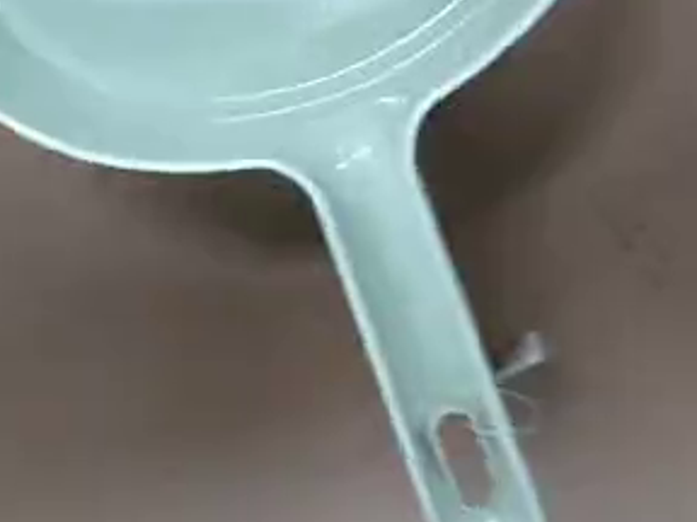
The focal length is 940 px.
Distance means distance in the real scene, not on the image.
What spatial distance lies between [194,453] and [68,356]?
57 mm

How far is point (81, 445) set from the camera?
342mm

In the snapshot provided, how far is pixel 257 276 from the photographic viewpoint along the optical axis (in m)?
0.327

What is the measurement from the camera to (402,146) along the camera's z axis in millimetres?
251

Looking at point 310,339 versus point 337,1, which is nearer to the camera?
point 337,1

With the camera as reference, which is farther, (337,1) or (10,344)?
(10,344)

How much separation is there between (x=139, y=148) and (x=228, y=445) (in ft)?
0.413

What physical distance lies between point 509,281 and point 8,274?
0.174m

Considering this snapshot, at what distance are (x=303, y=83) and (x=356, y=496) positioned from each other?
0.153 meters

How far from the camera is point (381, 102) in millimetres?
264

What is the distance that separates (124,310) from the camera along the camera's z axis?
0.329 m

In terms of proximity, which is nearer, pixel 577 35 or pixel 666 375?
pixel 577 35

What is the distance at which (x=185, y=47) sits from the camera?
30.3 centimetres

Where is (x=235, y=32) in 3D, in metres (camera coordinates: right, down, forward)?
(-0.036, -0.073, 0.302)

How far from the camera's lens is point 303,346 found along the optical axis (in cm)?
33.3

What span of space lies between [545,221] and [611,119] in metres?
0.040

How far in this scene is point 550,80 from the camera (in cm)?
31.1

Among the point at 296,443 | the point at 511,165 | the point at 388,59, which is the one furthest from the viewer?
the point at 296,443

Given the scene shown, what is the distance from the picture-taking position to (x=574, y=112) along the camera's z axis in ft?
1.028

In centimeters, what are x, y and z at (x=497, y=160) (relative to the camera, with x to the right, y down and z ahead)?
(5.0, -3.4, 31.7)

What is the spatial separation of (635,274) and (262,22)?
0.154 m

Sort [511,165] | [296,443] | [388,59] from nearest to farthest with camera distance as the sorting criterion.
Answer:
[388,59], [511,165], [296,443]

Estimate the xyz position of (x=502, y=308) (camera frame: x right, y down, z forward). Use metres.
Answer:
(0.054, 0.017, 0.330)
